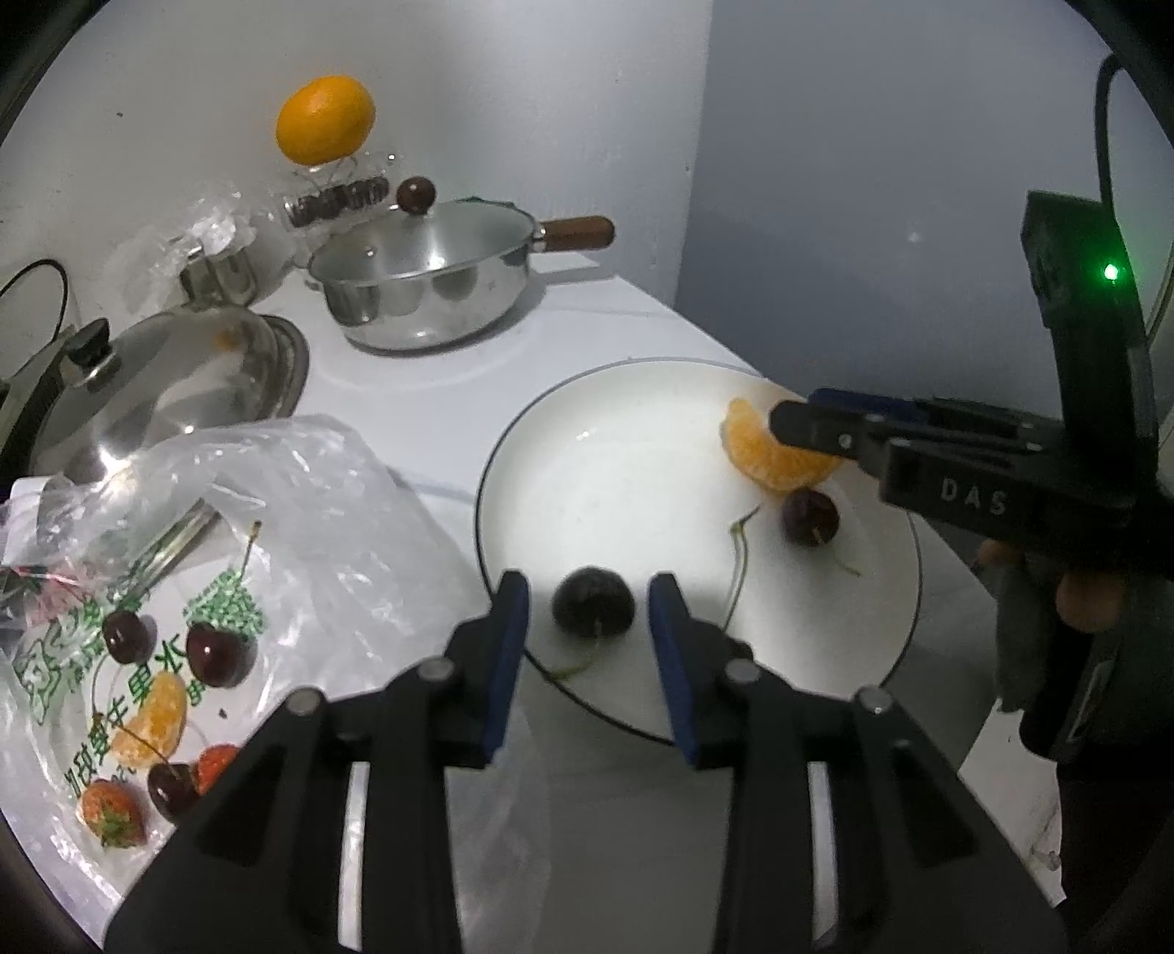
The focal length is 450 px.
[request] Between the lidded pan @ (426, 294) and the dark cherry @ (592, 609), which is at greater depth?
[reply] Comparing how far the lidded pan @ (426, 294) and the dark cherry @ (592, 609) are from the camera, the farther is the lidded pan.
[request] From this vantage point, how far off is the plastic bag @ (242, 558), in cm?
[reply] The plastic bag @ (242, 558) lies at roughly 16.7 cm from the camera.
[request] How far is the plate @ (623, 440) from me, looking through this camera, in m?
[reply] The distance from the camera to the plate @ (623, 440) is 0.217 m.
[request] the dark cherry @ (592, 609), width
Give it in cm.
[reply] Side to side, the width of the dark cherry @ (592, 609) is about 2.7 cm.
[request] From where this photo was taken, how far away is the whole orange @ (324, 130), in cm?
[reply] Measured from the camera, the whole orange @ (324, 130) is 24.3 cm away.
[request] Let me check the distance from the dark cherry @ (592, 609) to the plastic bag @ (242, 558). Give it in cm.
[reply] A straight line from the dark cherry @ (592, 609) to the plastic bag @ (242, 558) would be 16.9 cm long.
